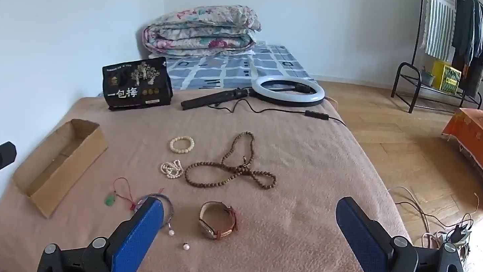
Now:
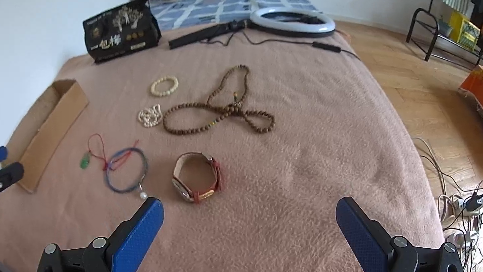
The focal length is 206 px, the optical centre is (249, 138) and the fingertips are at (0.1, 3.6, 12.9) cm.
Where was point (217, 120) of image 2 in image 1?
[231, 177]
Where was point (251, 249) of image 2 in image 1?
out of view
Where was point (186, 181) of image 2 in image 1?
[209, 223]
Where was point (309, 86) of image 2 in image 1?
[302, 151]
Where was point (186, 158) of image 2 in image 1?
[208, 205]
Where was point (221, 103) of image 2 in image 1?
[233, 164]
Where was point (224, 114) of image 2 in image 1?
[236, 173]
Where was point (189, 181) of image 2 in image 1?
[211, 223]
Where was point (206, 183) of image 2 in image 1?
[225, 224]
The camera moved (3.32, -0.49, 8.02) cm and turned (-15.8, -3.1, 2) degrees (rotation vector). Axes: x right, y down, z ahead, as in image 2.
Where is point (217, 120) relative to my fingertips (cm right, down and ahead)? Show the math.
Match in image 1: (231, 177)
Lens distortion: small
With the camera's turn undone = (231, 177) rotated by (15.8, 3.1, -2) degrees = (243, 120)
Disparity in x = 243 - 217 = 26 px
Pixels from centre = 243 - 249 = -6 px
Depth = (focal length * move right - pixels from centre * move ahead) / disparity = (206 * 3.32 - (-6) * 8.02) / 26 = (683.92 - (-48.12)) / 26 = 732.04 / 26 = 28.2 cm
Right of the camera ~ -4.6 cm
Down from the camera ~ -2.5 cm
Offset = (right, down, depth) - fingertips = (-4.6, -2.5, 28.2) - (0.1, 3.6, 12.9) = (-4.7, -6.1, 15.3) cm
Would closing now pinch that exact spot? no
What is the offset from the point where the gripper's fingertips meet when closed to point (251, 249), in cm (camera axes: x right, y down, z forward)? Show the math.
Match in image 1: out of view, so can't triangulate
Depth by eye ~ 18.2 cm
Right of the camera ~ 0.1 cm
Down from the camera ~ 10.9 cm
Offset = (right, down, depth) - fingertips = (0.1, 10.9, 18.2) - (0.1, 3.6, 12.9) = (0.0, 7.3, 5.3) cm
Would closing now pinch that exact spot? no
